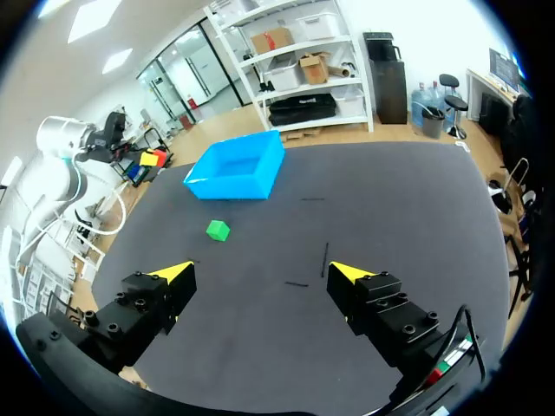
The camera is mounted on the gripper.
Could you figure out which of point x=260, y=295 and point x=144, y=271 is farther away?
Point x=144, y=271.

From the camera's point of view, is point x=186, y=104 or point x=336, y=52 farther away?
Point x=186, y=104.

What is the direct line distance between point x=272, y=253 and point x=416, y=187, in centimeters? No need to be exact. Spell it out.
Thirty centimetres.

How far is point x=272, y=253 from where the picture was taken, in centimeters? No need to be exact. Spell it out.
Thirty centimetres.

